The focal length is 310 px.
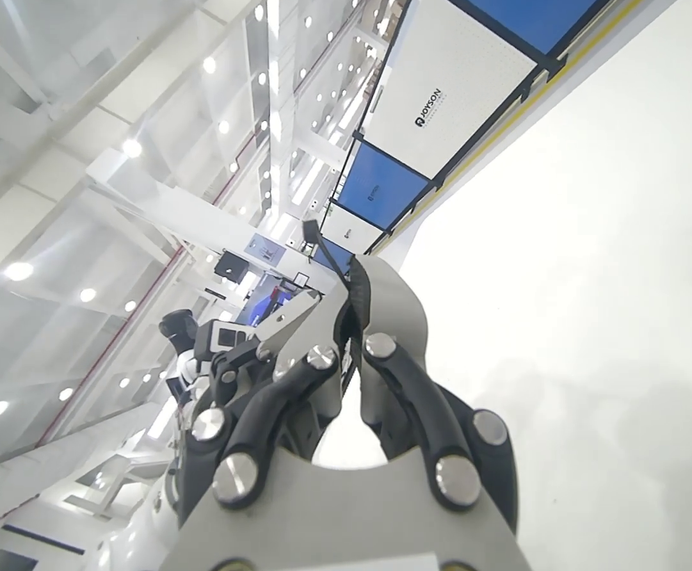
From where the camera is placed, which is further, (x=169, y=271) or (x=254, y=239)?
(x=169, y=271)

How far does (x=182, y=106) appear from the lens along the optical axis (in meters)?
3.969

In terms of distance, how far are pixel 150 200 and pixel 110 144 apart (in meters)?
0.735

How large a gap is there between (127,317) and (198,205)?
2.796m

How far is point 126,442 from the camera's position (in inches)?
205.08

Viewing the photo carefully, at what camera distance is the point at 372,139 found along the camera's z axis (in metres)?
2.952

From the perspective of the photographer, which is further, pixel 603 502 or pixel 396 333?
pixel 603 502

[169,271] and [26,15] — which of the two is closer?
[26,15]

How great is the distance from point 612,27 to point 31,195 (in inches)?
190.34

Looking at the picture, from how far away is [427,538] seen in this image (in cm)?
5.2

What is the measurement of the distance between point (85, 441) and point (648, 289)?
7036mm

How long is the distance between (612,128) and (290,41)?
579.5cm

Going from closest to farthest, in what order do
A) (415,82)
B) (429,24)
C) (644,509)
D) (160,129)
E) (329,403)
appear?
(329,403) → (644,509) → (429,24) → (415,82) → (160,129)

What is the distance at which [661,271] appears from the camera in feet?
0.519

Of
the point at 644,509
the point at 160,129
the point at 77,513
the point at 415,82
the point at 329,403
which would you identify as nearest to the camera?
the point at 329,403

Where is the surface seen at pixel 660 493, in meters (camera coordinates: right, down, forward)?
(0.135, 0.089, 0.118)

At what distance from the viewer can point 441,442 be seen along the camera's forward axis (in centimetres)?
6.3

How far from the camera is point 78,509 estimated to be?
4.549m

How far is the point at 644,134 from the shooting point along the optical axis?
21.3 cm

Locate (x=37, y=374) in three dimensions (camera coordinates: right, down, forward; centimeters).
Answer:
(-435.3, 125.9, 426.3)

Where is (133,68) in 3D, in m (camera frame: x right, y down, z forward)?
(-2.373, -2.455, 3.273)

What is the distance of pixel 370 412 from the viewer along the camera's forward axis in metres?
0.094

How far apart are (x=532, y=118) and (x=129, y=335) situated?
6.194 metres
